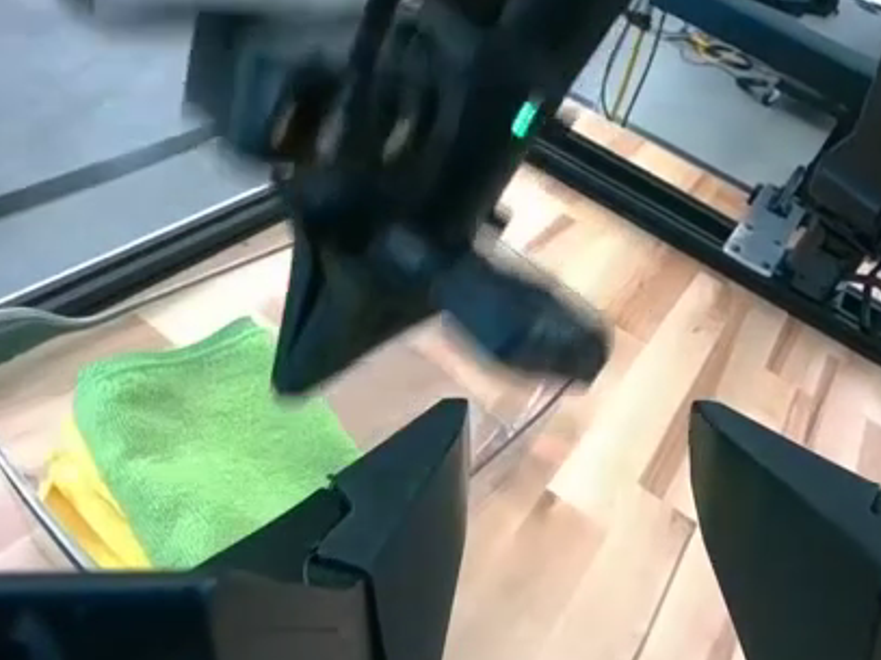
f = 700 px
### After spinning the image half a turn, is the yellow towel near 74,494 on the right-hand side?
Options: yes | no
yes

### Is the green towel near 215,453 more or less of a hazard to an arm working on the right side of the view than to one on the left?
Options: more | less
less

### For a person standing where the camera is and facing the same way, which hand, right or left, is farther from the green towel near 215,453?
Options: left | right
right

